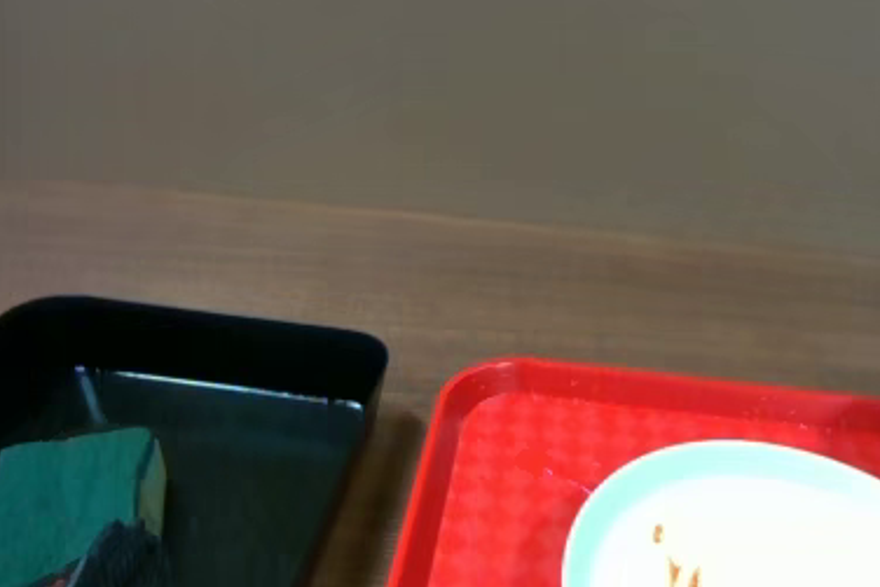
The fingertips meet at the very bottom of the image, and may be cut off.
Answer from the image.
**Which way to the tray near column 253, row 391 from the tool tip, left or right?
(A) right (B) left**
(B) left

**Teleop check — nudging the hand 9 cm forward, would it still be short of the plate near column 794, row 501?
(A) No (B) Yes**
(B) Yes

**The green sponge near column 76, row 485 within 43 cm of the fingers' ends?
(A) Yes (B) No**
(A) Yes

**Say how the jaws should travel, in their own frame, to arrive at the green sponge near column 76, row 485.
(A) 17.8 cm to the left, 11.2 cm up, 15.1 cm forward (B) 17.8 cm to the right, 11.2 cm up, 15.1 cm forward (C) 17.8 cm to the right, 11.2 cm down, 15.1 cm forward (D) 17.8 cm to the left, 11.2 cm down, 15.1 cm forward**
(D) 17.8 cm to the left, 11.2 cm down, 15.1 cm forward

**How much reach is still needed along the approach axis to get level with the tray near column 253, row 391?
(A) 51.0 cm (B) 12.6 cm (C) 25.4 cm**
(C) 25.4 cm

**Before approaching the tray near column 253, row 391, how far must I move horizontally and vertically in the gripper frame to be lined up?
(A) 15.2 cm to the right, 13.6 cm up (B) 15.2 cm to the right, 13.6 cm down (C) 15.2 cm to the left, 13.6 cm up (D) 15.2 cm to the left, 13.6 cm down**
(D) 15.2 cm to the left, 13.6 cm down

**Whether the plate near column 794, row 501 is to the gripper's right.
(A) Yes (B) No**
(A) Yes

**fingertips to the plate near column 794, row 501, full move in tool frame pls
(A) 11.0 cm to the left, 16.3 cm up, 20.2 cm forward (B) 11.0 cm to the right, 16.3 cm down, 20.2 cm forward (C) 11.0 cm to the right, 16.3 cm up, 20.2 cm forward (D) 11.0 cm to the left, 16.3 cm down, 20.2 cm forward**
(B) 11.0 cm to the right, 16.3 cm down, 20.2 cm forward

